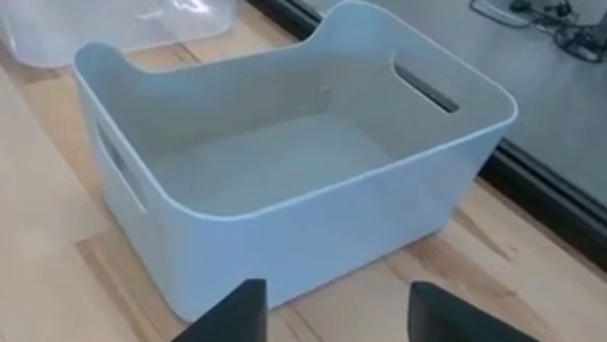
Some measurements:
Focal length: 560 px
If you measured from the camera, would the white bin at 286,154 or the spot at pixel 556,113 be closer? Answer in a sentence.
Answer:
Of the spot at pixel 556,113 and the white bin at 286,154, the one nearer the lens is the white bin at 286,154.
If you measured from the camera, would the spot at pixel 74,218 or the spot at pixel 546,47 be closer? Answer in a sentence.
Answer:
Of the spot at pixel 546,47 and the spot at pixel 74,218, the one nearer the lens is the spot at pixel 74,218.
If you measured from the camera, would the spot at pixel 315,64 or the spot at pixel 395,259 be closer? Answer in a sentence.
Answer:
Of the spot at pixel 395,259 and the spot at pixel 315,64, the one nearer the lens is the spot at pixel 395,259.
How far is the spot at pixel 12,161 from where the picture was taken? Answer in a sentence.
Answer:
Along the camera's viewing axis, the spot at pixel 12,161 is 311 mm out.
I'd like the distance from the camera to the spot at pixel 212,113. Answer in a sentence.
Answer:
From the viewpoint of this photo, the spot at pixel 212,113 is 341 mm away.
Give me the direct distance from the white bin at 286,154 to the spot at pixel 556,113. Answer in a sentence.
Answer:
The real-world distance between the white bin at 286,154 and the spot at pixel 556,113 is approximately 2316 mm.
Estimate the true distance between the spot at pixel 315,64 and the spot at pixel 212,113. Reply in plain English.
Answer:
Straight-line distance, the spot at pixel 315,64 to the spot at pixel 212,113: 80 mm.
